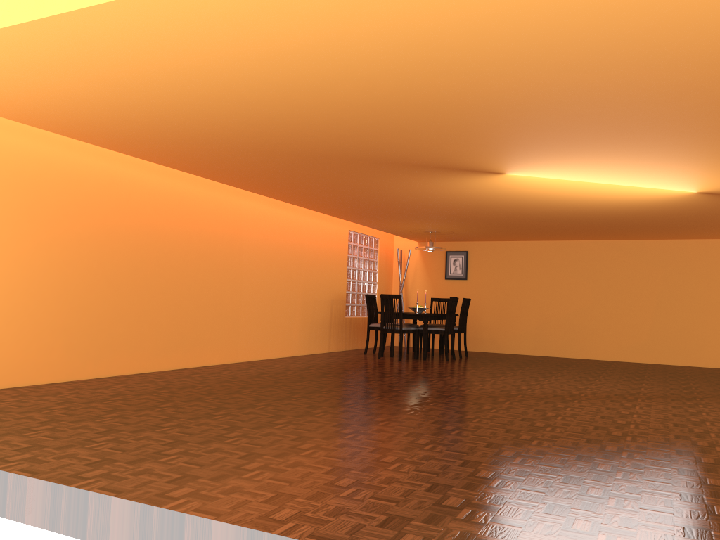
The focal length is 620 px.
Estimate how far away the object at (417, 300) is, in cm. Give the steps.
Edge pixels: (418, 288), (417, 313)
Physical size ≈ 31.8 cm
Apparent size = √((418 - 417)² + (313 - 288)²) = 25 px
Depth = focal length × physical size / apparent size = 620 × 31.8 / 25 = 788.6 cm
